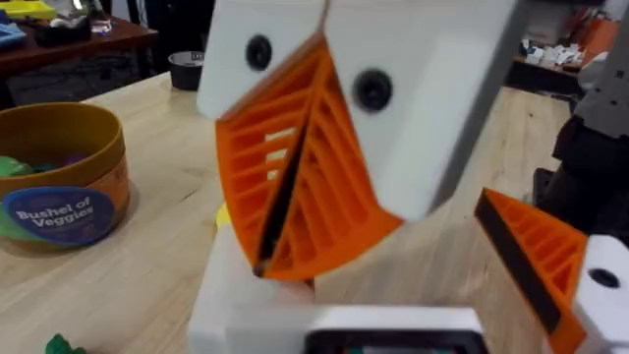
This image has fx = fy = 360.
(1) I wonder if point <235, 149> is further away from the camera than point <494, 71>.
Solution: yes
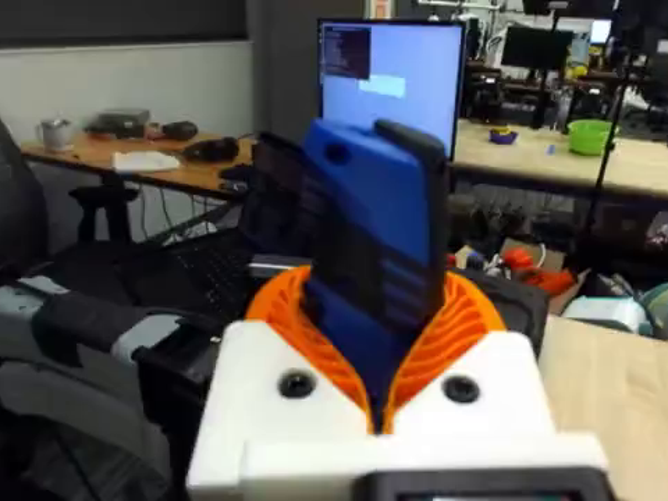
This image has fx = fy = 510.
(2) I wonder if point <523, 106> is further away from the camera than point <53, 333>.
Solution: yes
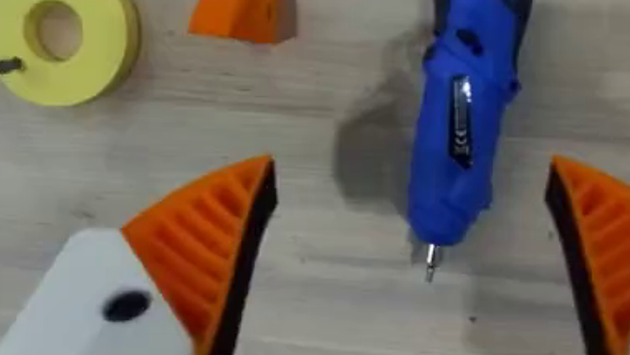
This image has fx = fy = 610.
(3) I wonder if point <47, 147> is further away from the camera than point <521, 37>.
Solution: yes
